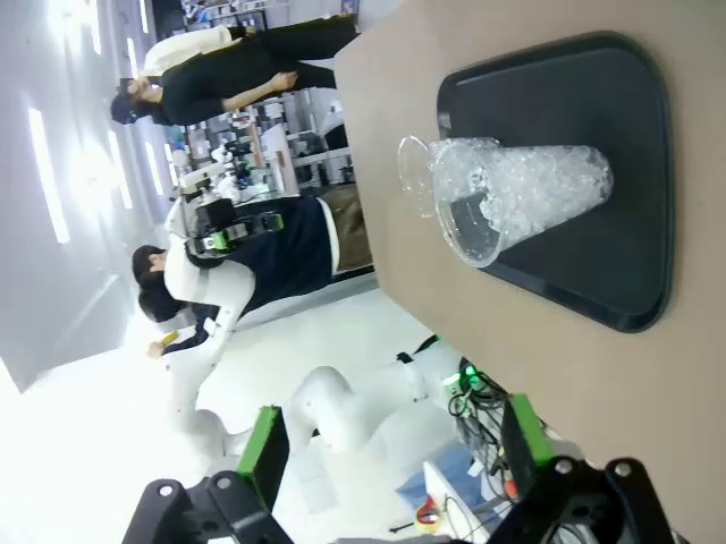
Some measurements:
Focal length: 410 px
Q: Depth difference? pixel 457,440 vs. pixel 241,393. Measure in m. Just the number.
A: 0.60
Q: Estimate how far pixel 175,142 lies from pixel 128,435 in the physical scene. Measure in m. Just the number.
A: 4.45
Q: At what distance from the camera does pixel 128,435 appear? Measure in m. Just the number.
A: 1.83
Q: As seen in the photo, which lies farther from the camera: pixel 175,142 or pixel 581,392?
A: pixel 175,142
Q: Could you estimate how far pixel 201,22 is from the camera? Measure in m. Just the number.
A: 5.11
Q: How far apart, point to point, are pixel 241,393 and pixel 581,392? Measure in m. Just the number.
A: 1.69
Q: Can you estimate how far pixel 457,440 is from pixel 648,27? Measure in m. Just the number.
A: 2.56
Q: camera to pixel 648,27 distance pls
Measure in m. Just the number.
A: 0.21
